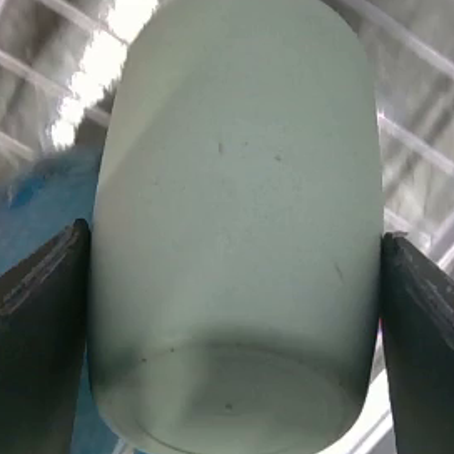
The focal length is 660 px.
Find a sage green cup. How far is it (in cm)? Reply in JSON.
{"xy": [239, 166], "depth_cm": 12.3}
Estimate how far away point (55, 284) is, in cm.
11.3
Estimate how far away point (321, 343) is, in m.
0.11
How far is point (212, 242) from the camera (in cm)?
11.5
